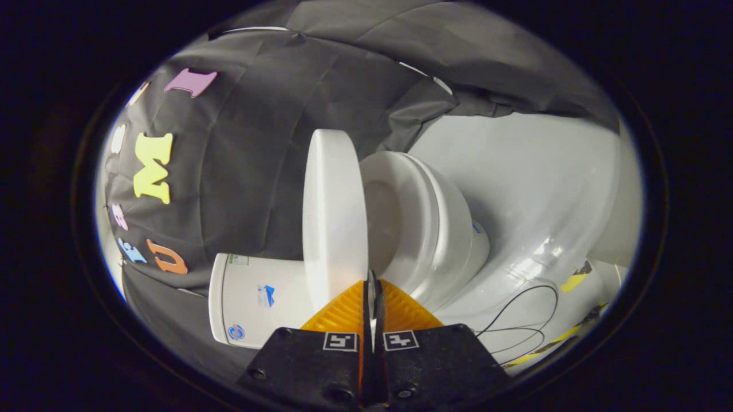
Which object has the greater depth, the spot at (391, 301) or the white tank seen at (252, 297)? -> The white tank seen at (252, 297) is further away.
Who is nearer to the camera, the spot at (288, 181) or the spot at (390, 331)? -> The spot at (390, 331) is the nearer one.
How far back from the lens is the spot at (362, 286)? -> The depth is 125 millimeters.
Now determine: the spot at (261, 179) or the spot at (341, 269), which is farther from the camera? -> My answer is the spot at (261, 179).
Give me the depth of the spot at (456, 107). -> 714 millimeters from the camera.
